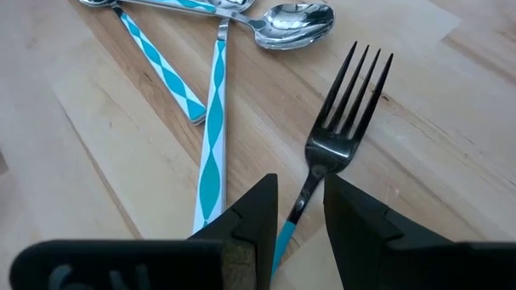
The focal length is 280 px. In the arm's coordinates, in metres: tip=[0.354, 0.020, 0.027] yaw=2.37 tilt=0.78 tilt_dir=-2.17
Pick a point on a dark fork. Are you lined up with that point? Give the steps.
Dark fork: at (330, 147)
Spot straight below the gripper: (307, 197)
Offset right in the image ≈ 0.013 m
Offset up in the image ≈ 0.024 m
Image right, in the arm's axes = (cos(yaw), sin(yaw)) = (cos(2.37), sin(2.37)) = (-0.717, 0.697)
Image up, in the arm's axes = (-sin(yaw), cos(yaw)) = (-0.697, -0.717)
Move = offset right × image right + offset up × image up = 0.013 × (-0.717, 0.697) + 0.024 × (-0.697, -0.717) = (-0.026, -0.008) m
Target = tip + move = (0.354, 0.020) + (-0.026, -0.008) = (0.328, 0.012) m
Distance to move = √((-0.026)² + (-0.008)²) = 0.027 m
Lined up (within 0.02 m)? 0.027 ≥ 0.02, so no
